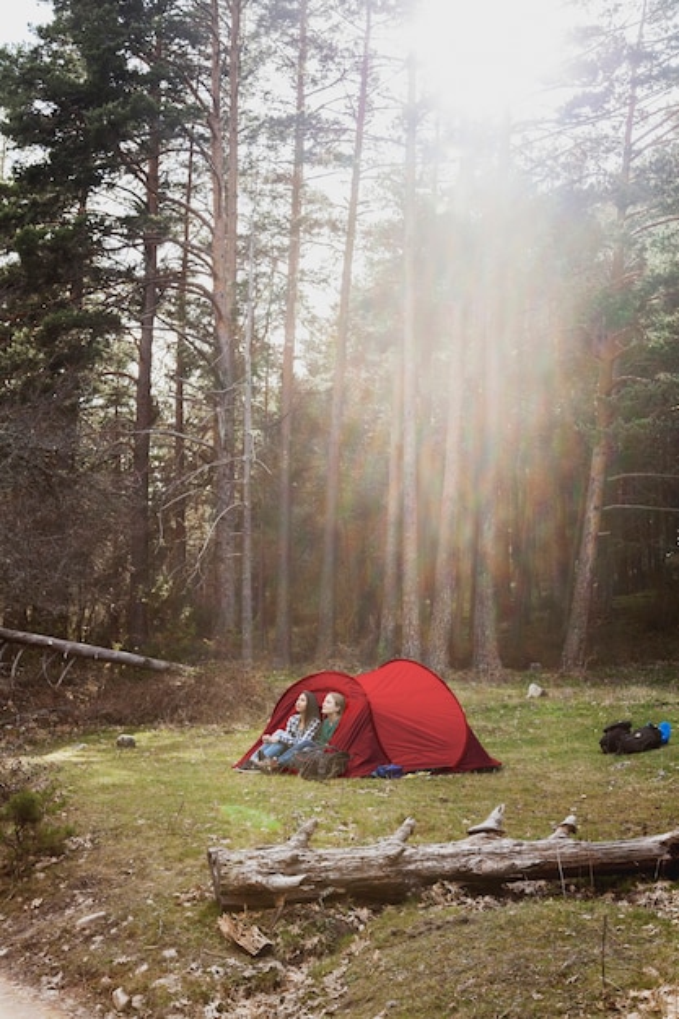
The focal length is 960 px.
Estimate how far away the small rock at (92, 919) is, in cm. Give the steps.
Edges: (75, 926), (106, 913)
True span ≈ 25.4 cm
Apparent span = √((106 - 75)² + (926 - 913)²) = 34 px
Distance = focal length · true span / apparent span = 960 · 25.4 / 34 = 717.2 cm
